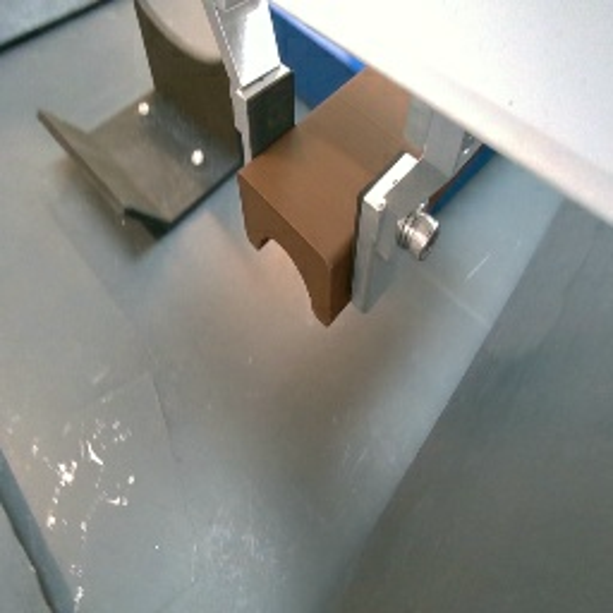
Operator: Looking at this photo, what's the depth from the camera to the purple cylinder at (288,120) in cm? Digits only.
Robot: not in this picture
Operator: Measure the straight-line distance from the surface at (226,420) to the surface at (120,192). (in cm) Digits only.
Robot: 13.9
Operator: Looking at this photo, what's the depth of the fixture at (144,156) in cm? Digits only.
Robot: 30.6
